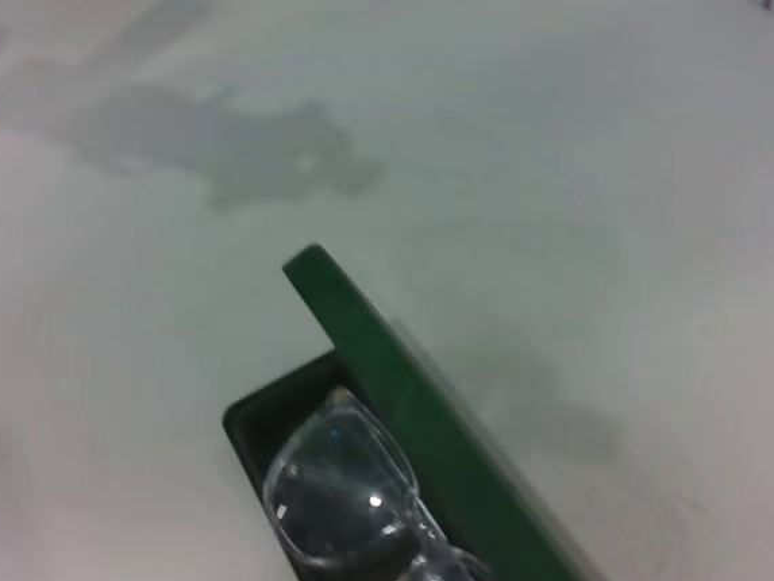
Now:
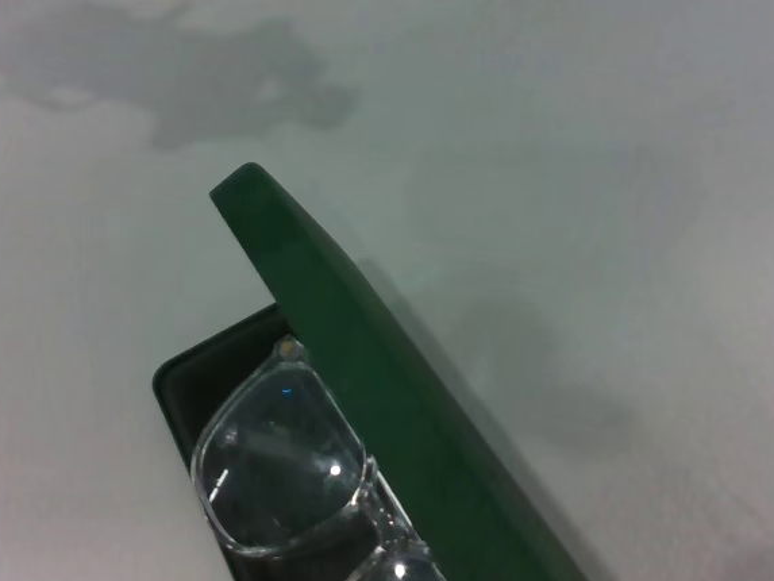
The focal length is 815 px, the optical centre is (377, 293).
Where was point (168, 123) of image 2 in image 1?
[220, 187]
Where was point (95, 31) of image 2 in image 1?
[155, 109]
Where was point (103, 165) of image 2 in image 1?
[167, 221]
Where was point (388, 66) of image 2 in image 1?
[404, 144]
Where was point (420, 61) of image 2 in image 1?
[430, 141]
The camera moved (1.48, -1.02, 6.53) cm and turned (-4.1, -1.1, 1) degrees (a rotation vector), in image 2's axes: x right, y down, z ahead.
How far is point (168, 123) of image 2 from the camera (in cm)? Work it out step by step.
Match in image 1: (220, 187)
Lens distortion: small
Corrected for the turn = (220, 187) rotated by (4.1, 1.1, -1) degrees = (232, 130)
Shift in x = 232 - 168 = 64 px
Pixels from centre = 232 - 377 = -145 px
Depth = (focal length × move right - pixels from centre × move ahead) / shift = (815 × 1.48 - (-145) × 6.53) / 64 = (1206.2 - (-946.85)) / 64 = 2153.05 / 64 = 33.6 cm
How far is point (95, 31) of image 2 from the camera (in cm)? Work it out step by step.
Match in image 1: (155, 109)
Lens distortion: small
Corrected for the turn = (155, 109) rotated by (4.1, 1.1, -1) degrees = (164, 52)
Shift in x = 164 - 95 = 69 px
Pixels from centre = 164 - 377 = -213 px
Depth = (focal length × move right - pixels from centre × move ahead) / shift = (815 × 1.48 - (-213) × 6.53) / 69 = (1206.2 - (-1390.89)) / 69 = 2597.09 / 69 = 37.6 cm
